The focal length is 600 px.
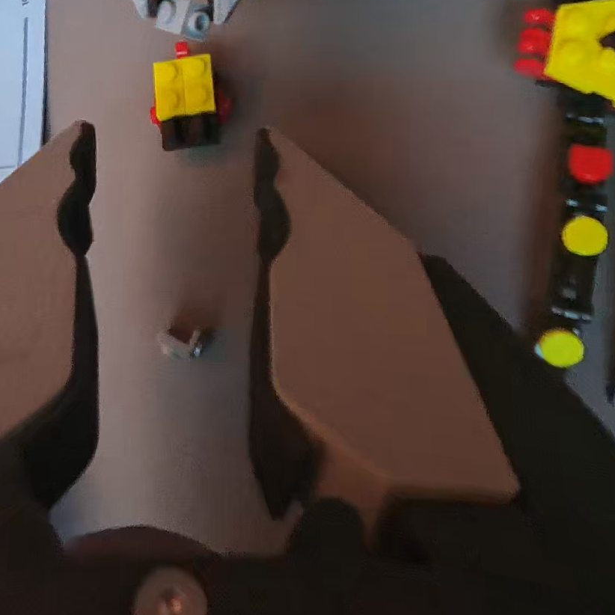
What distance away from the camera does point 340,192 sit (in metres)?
0.108

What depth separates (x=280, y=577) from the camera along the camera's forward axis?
0.191 feet

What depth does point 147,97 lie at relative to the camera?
0.166 metres

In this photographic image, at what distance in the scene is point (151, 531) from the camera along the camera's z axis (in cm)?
16.2

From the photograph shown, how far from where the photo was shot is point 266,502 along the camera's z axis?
0.148 meters

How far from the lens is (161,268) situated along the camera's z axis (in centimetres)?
16.4

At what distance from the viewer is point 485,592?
6.5 centimetres

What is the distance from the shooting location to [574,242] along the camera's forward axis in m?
0.147

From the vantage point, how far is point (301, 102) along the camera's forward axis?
0.165 metres
